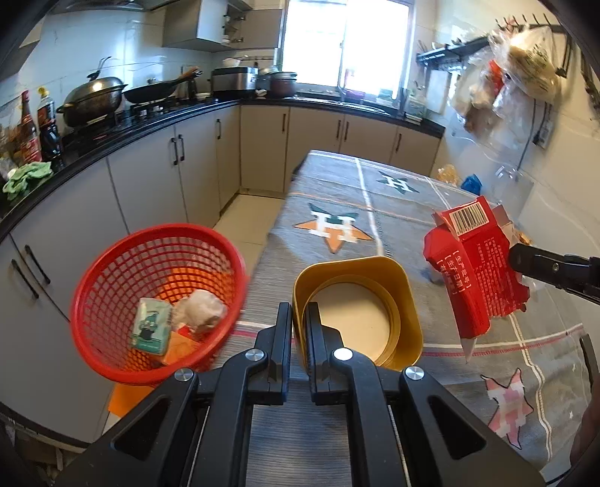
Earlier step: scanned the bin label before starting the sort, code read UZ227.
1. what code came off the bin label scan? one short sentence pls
The bin label code was UZ227.
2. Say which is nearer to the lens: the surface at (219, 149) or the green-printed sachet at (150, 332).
green-printed sachet at (150, 332)
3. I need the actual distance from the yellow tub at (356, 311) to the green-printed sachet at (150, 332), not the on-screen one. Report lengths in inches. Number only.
10.5
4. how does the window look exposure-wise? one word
Overexposed
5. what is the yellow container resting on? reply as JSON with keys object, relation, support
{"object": "yellow container", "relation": "on", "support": "table"}
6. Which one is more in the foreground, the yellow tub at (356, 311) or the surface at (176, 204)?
yellow tub at (356, 311)
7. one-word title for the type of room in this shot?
Kitchen
